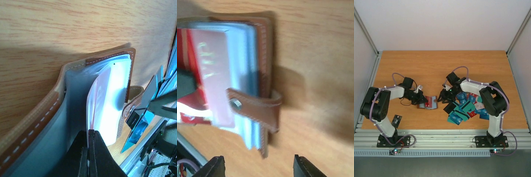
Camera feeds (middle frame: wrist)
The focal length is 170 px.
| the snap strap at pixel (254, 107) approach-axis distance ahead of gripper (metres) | 0.020 |
